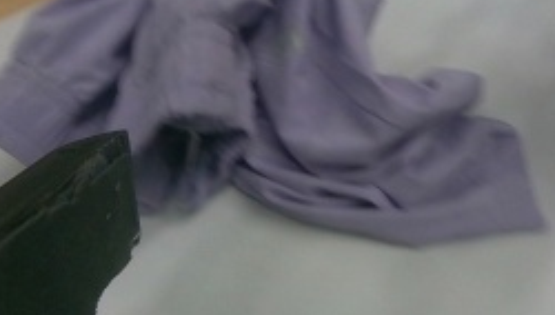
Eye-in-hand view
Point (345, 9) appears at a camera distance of 9.3 inches.
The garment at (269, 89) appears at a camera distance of 9.7 inches.
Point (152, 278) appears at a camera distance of 9.1 inches.
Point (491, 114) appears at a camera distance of 11.8 inches.
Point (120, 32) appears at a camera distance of 9.0 inches.
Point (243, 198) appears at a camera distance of 10.2 inches.
